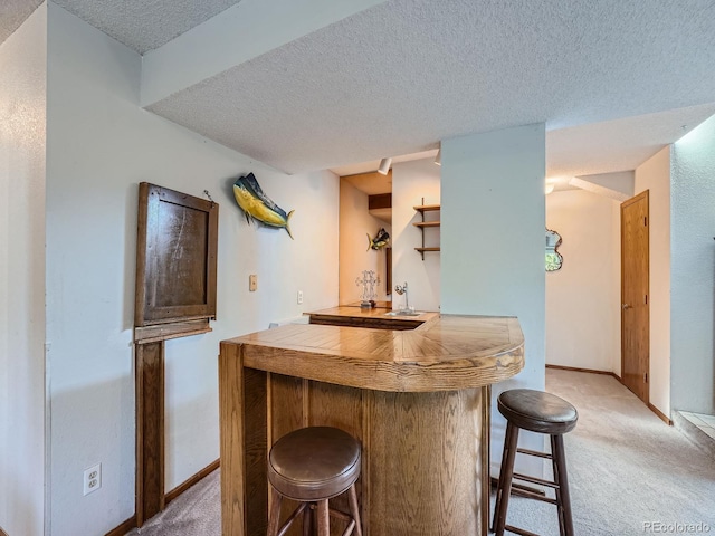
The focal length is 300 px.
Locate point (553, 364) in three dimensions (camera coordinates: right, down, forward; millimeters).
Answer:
(2776, 1368, 4305)

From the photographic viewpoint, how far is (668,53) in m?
1.22

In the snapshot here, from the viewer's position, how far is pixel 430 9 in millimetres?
1038

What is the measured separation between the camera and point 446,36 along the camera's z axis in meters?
1.15

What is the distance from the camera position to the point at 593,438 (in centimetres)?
250

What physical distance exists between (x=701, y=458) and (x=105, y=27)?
459 cm

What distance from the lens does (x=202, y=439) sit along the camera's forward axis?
205cm

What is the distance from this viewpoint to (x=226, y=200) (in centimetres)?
221

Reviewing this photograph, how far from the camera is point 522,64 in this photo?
1.31 metres

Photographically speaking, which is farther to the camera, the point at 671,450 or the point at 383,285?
the point at 383,285

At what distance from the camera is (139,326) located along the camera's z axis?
164 centimetres

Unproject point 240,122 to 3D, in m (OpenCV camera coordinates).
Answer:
(-0.70, -0.88, 1.83)

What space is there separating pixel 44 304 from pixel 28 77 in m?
1.07

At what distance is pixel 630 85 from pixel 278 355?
1993mm

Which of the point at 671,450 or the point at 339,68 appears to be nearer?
the point at 339,68

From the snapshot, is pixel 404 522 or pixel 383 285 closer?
pixel 404 522

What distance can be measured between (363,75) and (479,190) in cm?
105

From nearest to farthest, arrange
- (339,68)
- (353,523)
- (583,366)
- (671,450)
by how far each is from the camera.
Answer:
(353,523) → (339,68) → (671,450) → (583,366)

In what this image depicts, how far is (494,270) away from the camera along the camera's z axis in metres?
1.94

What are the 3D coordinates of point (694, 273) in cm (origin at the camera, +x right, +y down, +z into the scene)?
(294, 4, 265)

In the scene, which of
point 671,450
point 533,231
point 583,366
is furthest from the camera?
point 583,366

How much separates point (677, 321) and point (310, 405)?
3.33 m

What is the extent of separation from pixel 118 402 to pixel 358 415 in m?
1.30
